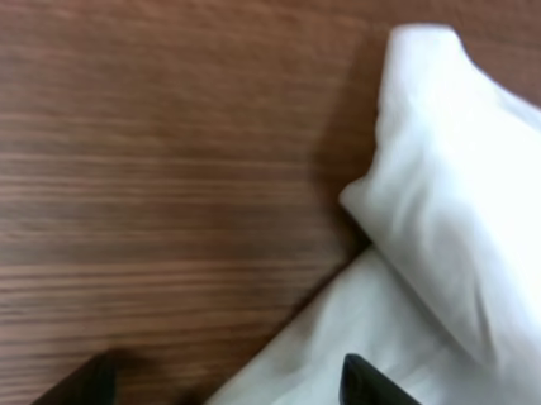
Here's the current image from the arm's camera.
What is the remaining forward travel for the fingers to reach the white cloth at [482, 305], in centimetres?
2.9 cm

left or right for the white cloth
right

